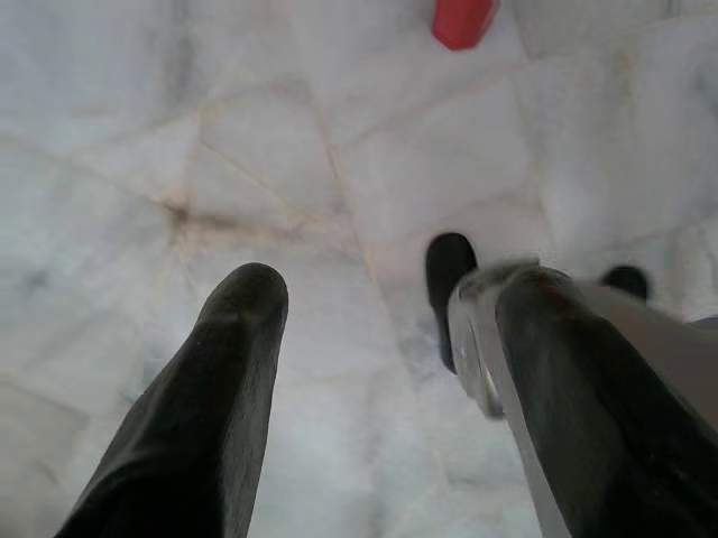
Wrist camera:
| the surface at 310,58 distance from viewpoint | 604mm |
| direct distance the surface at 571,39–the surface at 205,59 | 488mm |
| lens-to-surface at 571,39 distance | 601mm |
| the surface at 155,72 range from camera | 610mm |
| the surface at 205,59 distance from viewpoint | 608mm |
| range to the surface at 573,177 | 617mm |
